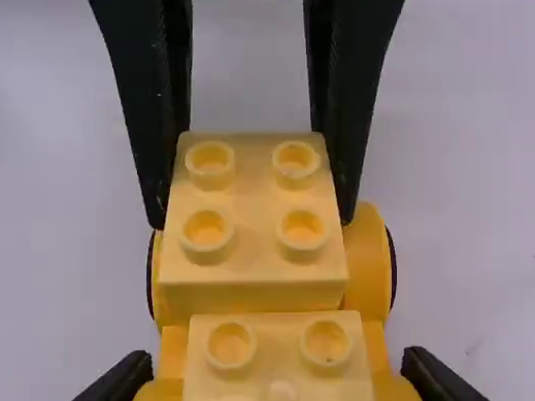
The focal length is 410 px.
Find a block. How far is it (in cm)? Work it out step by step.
Location: (278, 387)
Edge pixels: (184, 389), (372, 389)
Size in pixels = 372 − 184 = 188 px
Actual size ≈ 3.1 cm
Distance = focal length × actual size / size in pixels = 410 × 3.1 / 188 = 6.8 cm
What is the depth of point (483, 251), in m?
0.135
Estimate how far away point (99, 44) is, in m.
0.213
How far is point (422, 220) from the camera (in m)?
0.143
